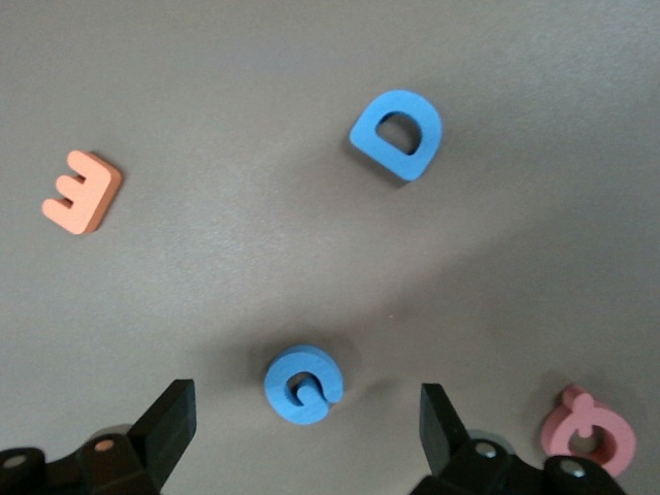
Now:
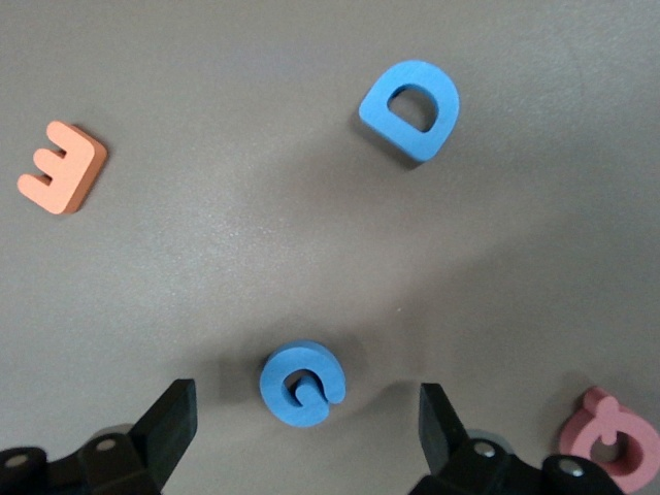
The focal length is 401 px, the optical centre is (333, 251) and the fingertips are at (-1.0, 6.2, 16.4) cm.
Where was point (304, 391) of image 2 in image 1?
[305, 392]
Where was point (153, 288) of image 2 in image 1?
[165, 299]
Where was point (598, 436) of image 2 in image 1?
[575, 430]
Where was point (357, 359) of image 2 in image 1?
[353, 360]
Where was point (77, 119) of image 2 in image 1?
[94, 146]
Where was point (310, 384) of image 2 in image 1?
[311, 385]
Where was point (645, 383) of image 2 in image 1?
[618, 380]
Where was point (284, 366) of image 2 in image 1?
[286, 369]
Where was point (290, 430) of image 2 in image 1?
[293, 427]
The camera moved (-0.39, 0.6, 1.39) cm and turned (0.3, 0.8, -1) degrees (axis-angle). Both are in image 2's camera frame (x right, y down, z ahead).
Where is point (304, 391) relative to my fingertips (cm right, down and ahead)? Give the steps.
Same point in image 1: (305, 392)
Lens distortion: small
Corrected for the turn = (305, 392) rotated by (-0.3, -0.8, 1) degrees = (297, 394)
Disparity in x = 297 − 304 = -7 px, too small to triangulate
Depth ≈ 15.3 cm
Right of the camera = (x − centre x) × depth / focal length = (304 − 333) × 15.3 / 401 = -1.1 cm
Down from the camera = (y − centre y) × depth / focal length = (391 − 251) × 15.3 / 401 = 5.3 cm
Offset = (right, down, depth) − fingertips = (-1.1, 5.3, 15.3) − (-1.0, 6.2, 16.4) = (-0.1, -0.9, -1.1) cm
Between the fingers? yes
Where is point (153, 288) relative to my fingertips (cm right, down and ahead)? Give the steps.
Same point in image 1: (165, 299)
Lens distortion: small, but the parallax is too slight for a reliable depth
Depth ≈ 15.9 cm
Right of the camera = (x − centre x) × depth / focal length = (153 − 333) × 15.9 / 401 = -7.1 cm
Down from the camera = (y − centre y) × depth / focal length = (288 − 251) × 15.9 / 401 = 1.5 cm
Offset = (right, down, depth) − fingertips = (-7.1, 1.5, 15.9) − (-1.0, 6.2, 16.4) = (-6.1, -4.7, -0.5) cm
Between the fingers? no
